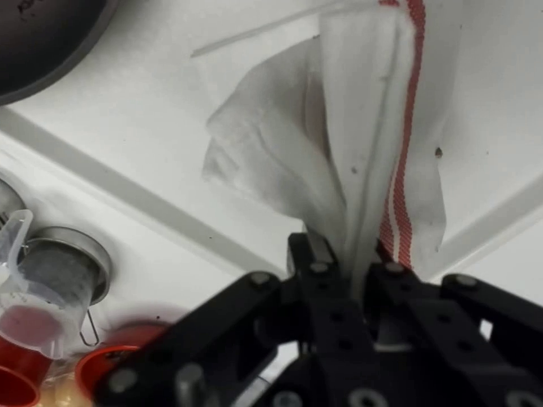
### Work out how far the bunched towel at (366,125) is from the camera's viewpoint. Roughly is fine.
141 millimeters

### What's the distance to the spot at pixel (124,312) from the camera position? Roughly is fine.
470 millimeters

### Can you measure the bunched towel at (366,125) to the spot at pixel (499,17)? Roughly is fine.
196 millimeters

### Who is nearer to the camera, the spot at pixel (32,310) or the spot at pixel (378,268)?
the spot at pixel (378,268)

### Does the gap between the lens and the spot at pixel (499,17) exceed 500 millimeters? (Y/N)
N

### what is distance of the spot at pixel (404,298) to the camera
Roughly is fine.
113 millimeters

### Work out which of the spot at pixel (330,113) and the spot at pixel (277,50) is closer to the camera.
the spot at pixel (330,113)

